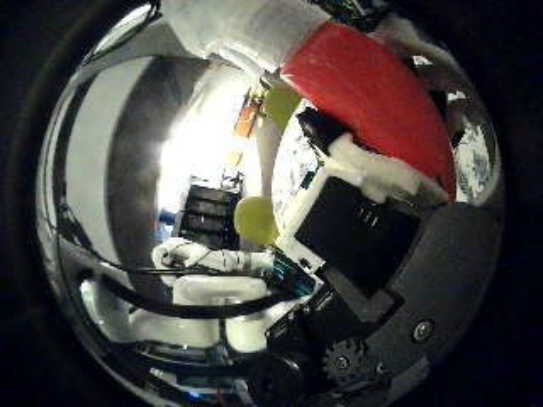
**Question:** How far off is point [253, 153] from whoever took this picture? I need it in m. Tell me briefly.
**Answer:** Approximately 4.74 m.

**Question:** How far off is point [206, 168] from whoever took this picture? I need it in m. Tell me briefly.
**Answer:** Approximately 4.53 m.

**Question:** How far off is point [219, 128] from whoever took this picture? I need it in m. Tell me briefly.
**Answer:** Approximately 4.69 m.

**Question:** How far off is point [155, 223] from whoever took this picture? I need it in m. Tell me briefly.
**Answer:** Approximately 2.87 m.

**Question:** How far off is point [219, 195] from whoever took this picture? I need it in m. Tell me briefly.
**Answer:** Approximately 4.25 m.

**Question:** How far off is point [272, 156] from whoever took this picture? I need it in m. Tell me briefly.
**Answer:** Approximately 3.10 m.

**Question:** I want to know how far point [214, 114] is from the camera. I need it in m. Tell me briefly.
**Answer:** It's roughly 4.46 m from the lens.

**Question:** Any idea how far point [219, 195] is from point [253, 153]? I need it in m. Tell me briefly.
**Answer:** 2.04 m or so.

